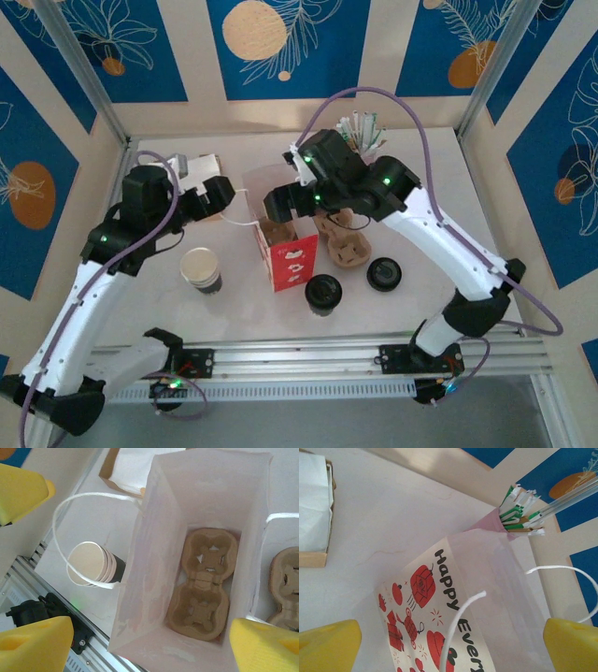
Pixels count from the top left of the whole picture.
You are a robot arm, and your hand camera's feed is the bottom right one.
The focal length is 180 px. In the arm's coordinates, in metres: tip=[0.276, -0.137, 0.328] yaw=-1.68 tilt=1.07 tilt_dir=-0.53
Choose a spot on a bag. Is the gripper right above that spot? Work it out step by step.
Bag: pixel (434, 606)
Where the gripper would land: (345, 646)
Offset right in the picture: about 0.054 m
Offset up in the picture: about 0.038 m
Picture right, in the arm's axes = (cos(yaw), sin(yaw)) = (cos(-1.68), sin(-1.68)) = (-0.109, -0.994)
Picture up, in the arm's axes = (-sin(yaw), cos(yaw)) = (0.994, -0.109)
Move = offset right * picture right + offset up * picture up = 0.054 * (-0.109, -0.994) + 0.038 * (0.994, -0.109) = (0.032, -0.058) m
Goal = tip + move = (0.276, -0.137) + (0.032, -0.058) = (0.308, -0.195) m
Distance to move = sqrt(0.032^2 + (-0.058)^2) = 0.066 m
Lined up (within 0.02 m)? 0.066 >= 0.02, so no
